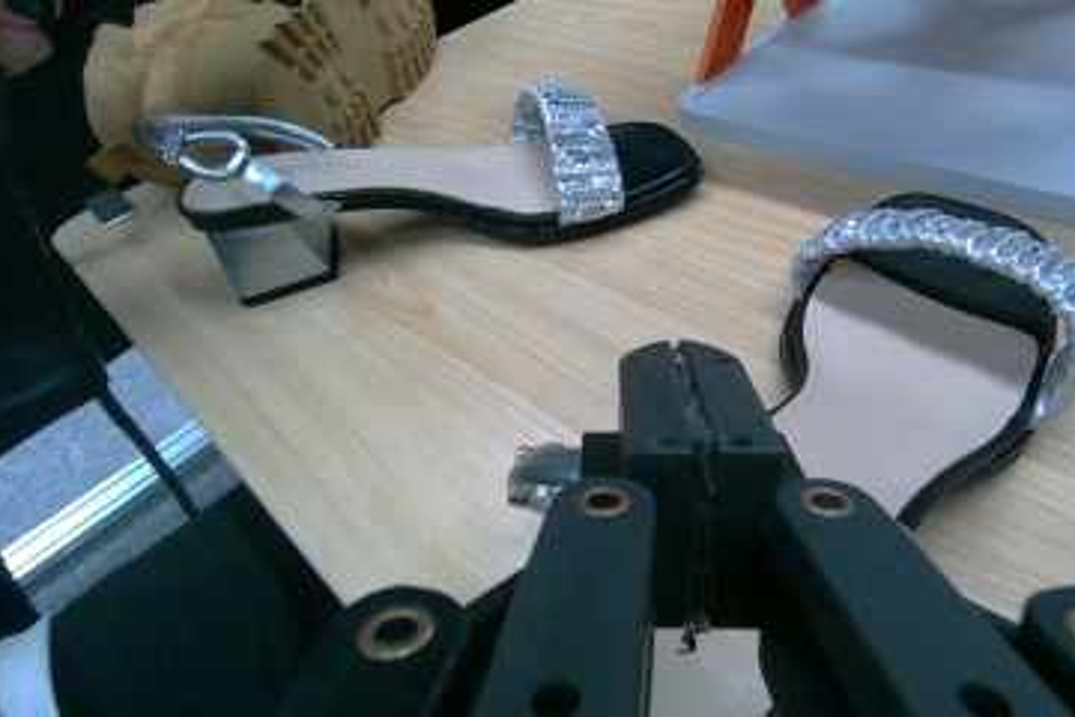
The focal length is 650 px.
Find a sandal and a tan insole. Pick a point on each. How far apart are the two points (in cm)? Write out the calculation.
Sandal: at (536, 198), depth ≈ 31.4 cm
Tan insole: at (918, 380), depth ≈ 20.3 cm
Difference in the image plane ≈ 15.8 cm
Depth difference = 31.4 - 20.3 = 11.1 cm
Total distance = √(difference in the image plane² + depth difference²) = √(15.8² + 11.1²) = 19.3 cm
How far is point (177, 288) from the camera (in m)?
0.34
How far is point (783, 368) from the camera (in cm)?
23.6
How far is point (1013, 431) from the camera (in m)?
0.18
